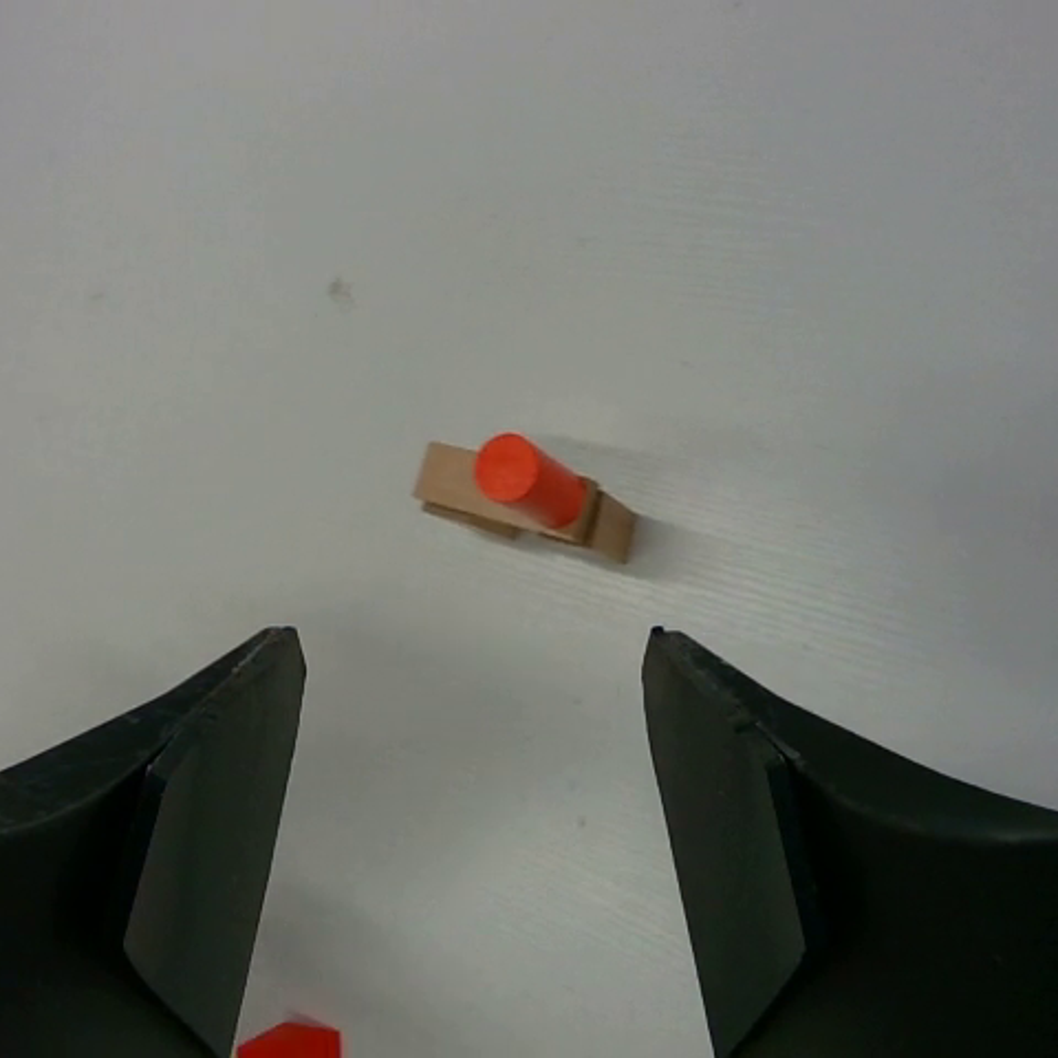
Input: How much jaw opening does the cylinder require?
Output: Roughly 2.1 centimetres.
